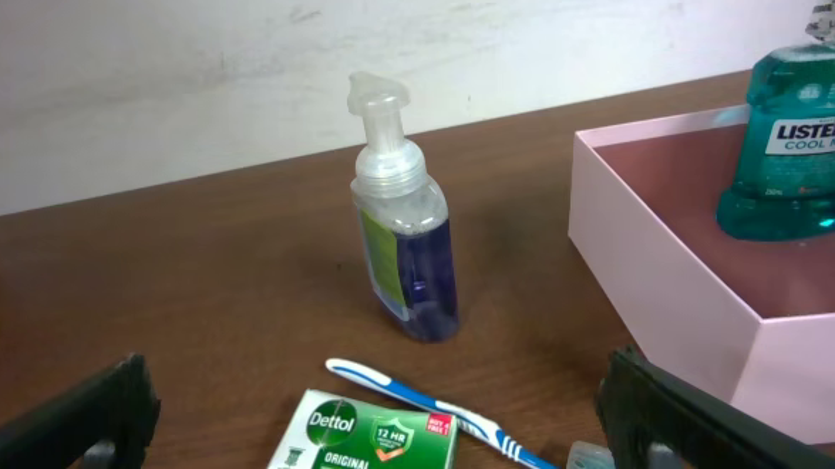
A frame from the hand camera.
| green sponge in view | no |
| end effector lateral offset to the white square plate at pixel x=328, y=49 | no white square plate visible |
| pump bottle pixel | x=403, y=249 |
